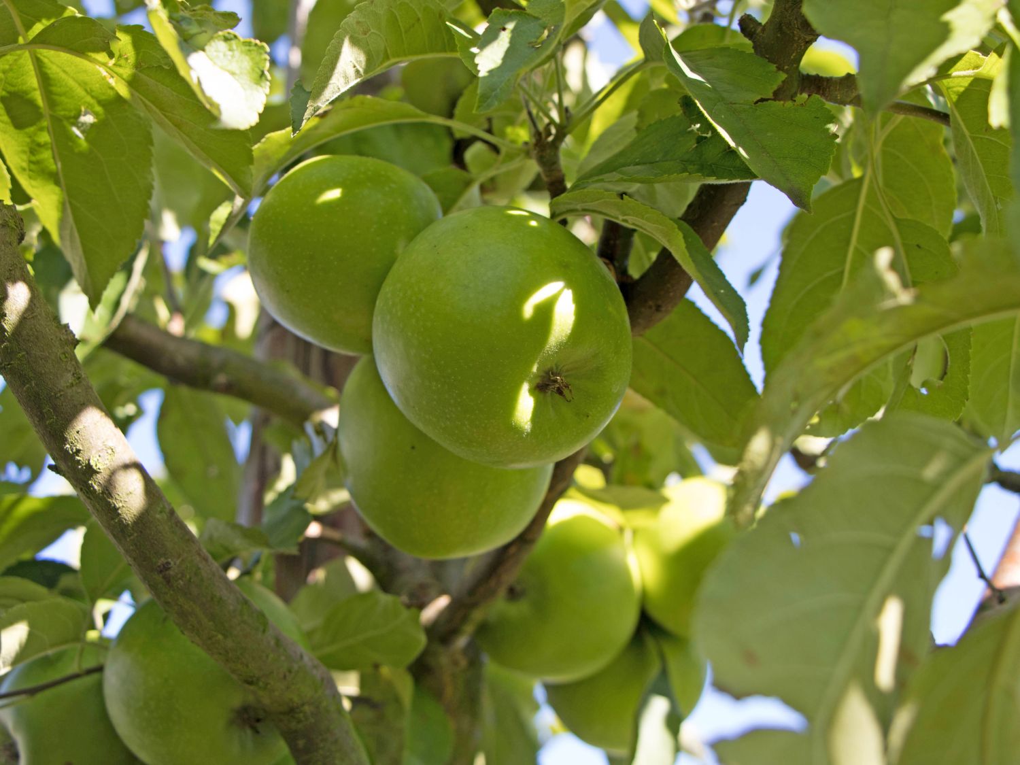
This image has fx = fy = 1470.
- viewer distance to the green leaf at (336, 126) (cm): 48.0
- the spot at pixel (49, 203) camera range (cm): 47.4
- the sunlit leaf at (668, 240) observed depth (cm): 40.5
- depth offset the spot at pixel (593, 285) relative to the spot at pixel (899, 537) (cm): 9.9
